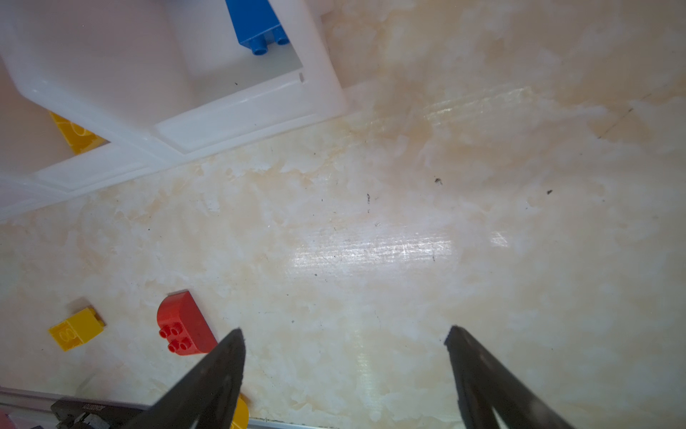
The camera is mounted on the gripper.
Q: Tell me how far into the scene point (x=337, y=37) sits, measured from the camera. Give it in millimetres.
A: About 140mm.
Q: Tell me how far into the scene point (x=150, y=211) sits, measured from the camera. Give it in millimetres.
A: About 217mm.
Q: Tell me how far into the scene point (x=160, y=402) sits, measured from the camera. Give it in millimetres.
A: About 60mm.
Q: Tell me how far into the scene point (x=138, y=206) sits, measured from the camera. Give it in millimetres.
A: About 219mm.
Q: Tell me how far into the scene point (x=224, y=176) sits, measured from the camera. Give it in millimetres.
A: About 187mm.
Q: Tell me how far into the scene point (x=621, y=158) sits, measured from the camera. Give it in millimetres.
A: About 125mm.
